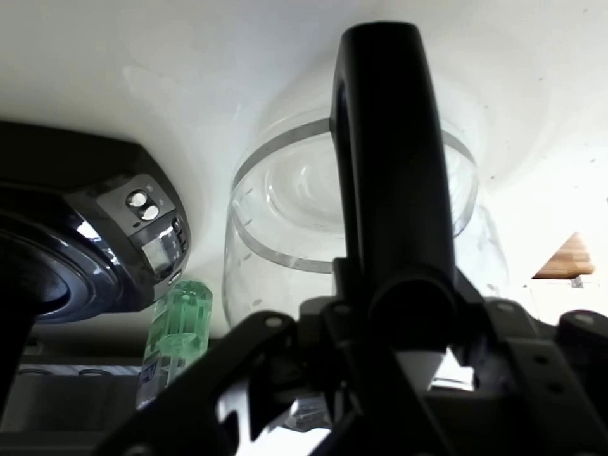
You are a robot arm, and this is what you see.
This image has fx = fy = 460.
In this image, which is closer: the spot at pixel column 224, row 430 or the green-topped bottle located at column 175, row 330? Reply in plain English.
That would be the spot at pixel column 224, row 430.
Which one's further back, the spot at pixel column 408, row 212 or the counter located at column 188, row 57? Reply in plain English.
The more distant is the counter located at column 188, row 57.
depth of the spot at pixel column 601, row 51
Reply in plain English.
The depth is 215 millimetres.
How far away from the viewer does the spot at pixel column 213, row 424 sit? Reply in plain English.
I'd estimate 87 millimetres.
Depth reading at the spot at pixel column 603, row 293? Reply in plain English.
Around 2234 millimetres.
Estimate depth: the spot at pixel column 477, row 425. Reply in plain English.
About 86 millimetres from the camera.
The green-topped bottle located at column 175, row 330 is how far from the spot at pixel column 224, row 430? Reply in plain English.
About 309 millimetres apart.
What distance separates the spot at pixel column 577, row 395 from the camera? Reply in plain English.
Its depth is about 85 millimetres.
